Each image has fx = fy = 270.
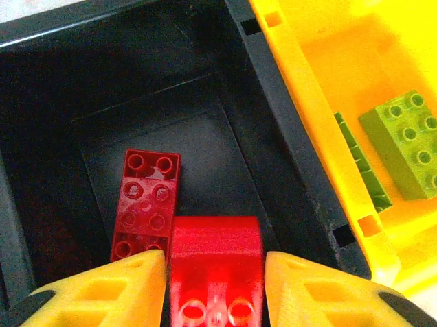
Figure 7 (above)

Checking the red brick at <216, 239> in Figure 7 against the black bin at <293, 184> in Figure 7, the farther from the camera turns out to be the black bin.
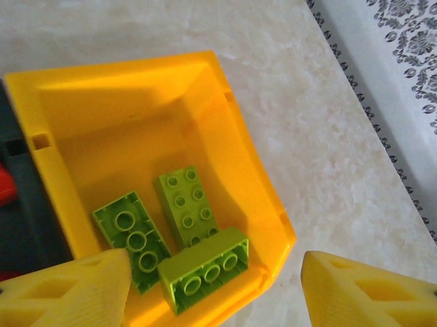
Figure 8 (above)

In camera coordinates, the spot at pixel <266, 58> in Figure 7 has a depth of 10.8 centimeters.
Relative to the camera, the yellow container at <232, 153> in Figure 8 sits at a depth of 18.6 centimeters.
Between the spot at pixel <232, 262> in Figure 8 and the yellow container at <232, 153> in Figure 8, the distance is 7.9 centimeters.
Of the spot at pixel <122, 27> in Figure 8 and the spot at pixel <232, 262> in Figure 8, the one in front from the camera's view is the spot at pixel <232, 262> in Figure 8.
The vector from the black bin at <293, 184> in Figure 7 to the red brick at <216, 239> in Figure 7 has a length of 4.4 centimeters.
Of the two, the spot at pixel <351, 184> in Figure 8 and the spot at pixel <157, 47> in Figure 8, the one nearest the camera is the spot at pixel <157, 47> in Figure 8.
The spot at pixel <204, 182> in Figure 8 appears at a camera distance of 22.5 centimeters.
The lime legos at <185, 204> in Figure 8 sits 20.2 centimeters from the camera.
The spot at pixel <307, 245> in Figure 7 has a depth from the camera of 12.1 centimeters.
